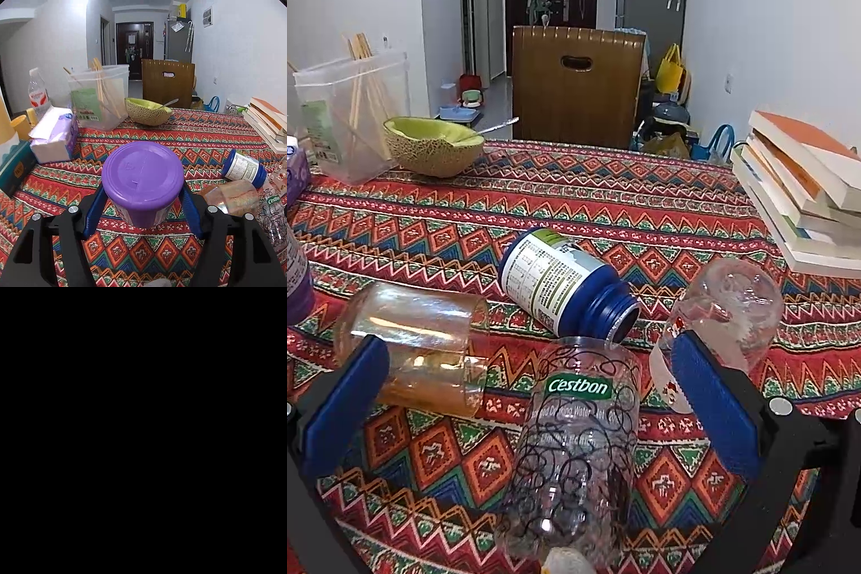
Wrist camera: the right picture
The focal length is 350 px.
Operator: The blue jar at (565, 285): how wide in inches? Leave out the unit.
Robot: 2.3
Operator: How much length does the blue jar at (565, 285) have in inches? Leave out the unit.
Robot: 4.1
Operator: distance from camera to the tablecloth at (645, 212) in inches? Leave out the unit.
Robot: 15.5
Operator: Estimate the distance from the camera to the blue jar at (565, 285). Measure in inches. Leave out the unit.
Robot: 8.6
